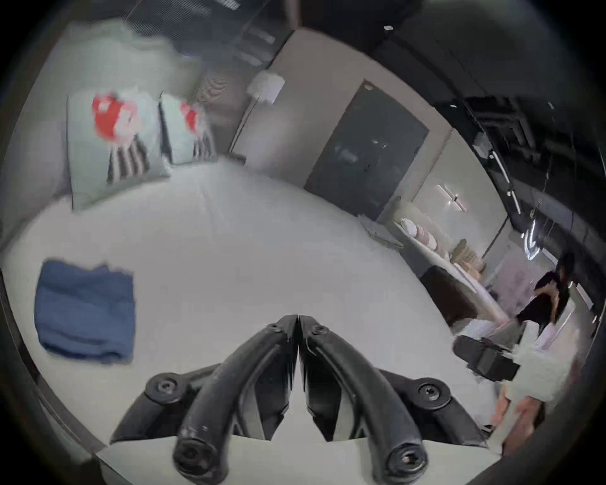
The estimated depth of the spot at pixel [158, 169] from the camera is 478 mm.
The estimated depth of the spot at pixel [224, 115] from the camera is 1673 mm.
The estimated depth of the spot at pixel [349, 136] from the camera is 2432 mm.
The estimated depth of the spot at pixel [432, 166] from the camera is 2575 mm.
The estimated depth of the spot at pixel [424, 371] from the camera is 345 mm.
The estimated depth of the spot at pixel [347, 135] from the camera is 2423 mm.
